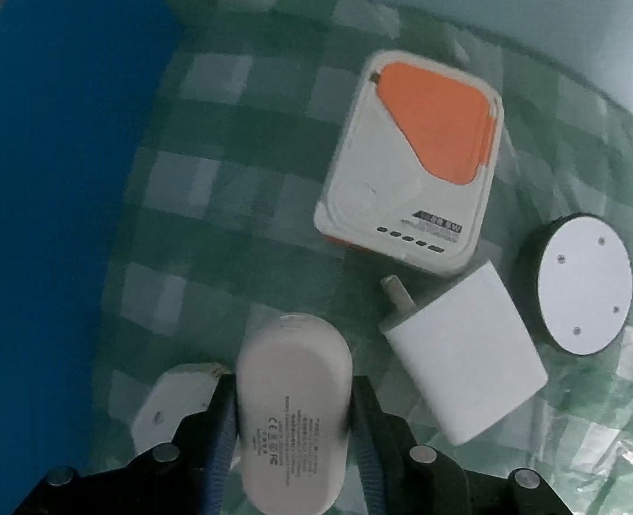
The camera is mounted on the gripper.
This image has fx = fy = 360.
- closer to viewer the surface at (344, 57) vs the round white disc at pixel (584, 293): the round white disc at pixel (584, 293)
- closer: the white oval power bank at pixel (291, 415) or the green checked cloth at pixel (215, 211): the white oval power bank
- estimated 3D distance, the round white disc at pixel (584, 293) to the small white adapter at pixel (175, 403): 180 mm
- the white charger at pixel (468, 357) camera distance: 126 mm
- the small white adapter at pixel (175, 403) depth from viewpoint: 146 mm
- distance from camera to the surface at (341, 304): 162 mm
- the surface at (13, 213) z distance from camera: 110 mm
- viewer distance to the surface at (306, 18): 162 mm
